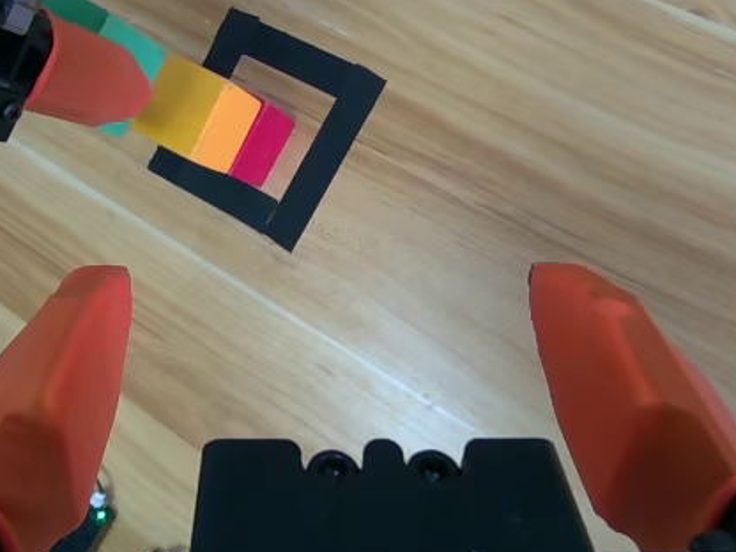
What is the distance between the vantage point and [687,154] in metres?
0.325

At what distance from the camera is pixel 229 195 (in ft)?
1.230

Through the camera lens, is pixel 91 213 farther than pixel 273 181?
Yes

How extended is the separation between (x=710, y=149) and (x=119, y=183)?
1.003 feet

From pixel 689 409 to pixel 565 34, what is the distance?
0.276 meters

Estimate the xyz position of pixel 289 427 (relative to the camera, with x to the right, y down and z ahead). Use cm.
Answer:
(-4.1, 7.9, 36.2)

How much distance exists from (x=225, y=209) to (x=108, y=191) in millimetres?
76

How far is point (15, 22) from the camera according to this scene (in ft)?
0.588

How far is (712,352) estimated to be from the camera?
32.0cm

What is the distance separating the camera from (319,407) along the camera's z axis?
14.13 inches

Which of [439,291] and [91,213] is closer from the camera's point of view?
[439,291]

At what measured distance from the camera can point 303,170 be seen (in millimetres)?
366

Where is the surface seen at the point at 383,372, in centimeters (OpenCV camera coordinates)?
(0.7, 4.8, 35.2)

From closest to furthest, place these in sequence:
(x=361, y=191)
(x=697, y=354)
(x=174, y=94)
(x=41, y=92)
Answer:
1. (x=41, y=92)
2. (x=174, y=94)
3. (x=697, y=354)
4. (x=361, y=191)

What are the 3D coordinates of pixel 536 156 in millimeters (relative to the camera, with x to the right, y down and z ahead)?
(80, -58, 339)

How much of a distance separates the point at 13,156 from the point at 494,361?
0.310 metres

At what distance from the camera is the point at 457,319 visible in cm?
34.5

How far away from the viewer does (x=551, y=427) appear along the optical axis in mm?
334

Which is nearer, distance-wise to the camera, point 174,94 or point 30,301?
point 174,94

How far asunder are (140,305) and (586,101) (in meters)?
0.257

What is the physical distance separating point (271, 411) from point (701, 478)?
0.285 metres

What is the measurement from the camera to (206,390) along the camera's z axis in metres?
0.373

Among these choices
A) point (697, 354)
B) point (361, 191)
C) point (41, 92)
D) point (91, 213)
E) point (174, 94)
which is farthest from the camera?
point (91, 213)
